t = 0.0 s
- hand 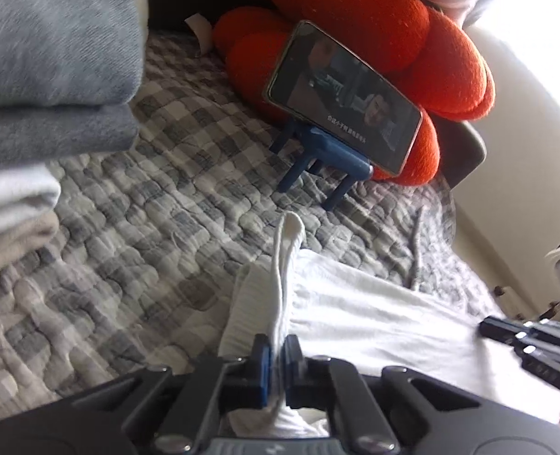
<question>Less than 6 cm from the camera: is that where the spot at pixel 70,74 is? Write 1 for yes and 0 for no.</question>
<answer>0</answer>
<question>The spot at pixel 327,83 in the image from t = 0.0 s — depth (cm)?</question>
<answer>26.5 cm</answer>
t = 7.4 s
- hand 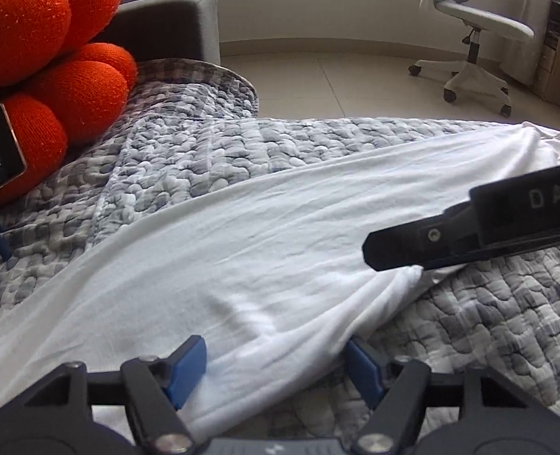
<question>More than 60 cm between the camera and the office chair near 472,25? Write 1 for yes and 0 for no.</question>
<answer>1</answer>
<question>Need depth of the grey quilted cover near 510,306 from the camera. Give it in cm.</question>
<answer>18.3 cm</answer>
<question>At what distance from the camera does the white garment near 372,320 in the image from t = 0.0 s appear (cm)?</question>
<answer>22.5 cm</answer>
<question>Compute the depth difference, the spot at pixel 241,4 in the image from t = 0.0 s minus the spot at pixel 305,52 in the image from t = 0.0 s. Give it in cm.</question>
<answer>19.4 cm</answer>
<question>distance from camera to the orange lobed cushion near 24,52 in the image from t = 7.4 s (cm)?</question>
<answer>24.1 cm</answer>
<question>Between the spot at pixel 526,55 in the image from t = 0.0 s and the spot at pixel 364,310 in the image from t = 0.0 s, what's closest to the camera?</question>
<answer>the spot at pixel 364,310 in the image from t = 0.0 s</answer>
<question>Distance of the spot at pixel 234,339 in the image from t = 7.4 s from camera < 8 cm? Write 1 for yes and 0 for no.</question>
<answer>0</answer>
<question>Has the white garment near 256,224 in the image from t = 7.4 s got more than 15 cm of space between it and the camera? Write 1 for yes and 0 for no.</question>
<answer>1</answer>
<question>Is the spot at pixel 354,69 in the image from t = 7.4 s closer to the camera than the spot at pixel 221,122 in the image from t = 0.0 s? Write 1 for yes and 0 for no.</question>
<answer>0</answer>
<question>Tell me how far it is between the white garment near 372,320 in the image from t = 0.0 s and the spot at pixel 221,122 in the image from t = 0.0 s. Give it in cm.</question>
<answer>20.3 cm</answer>
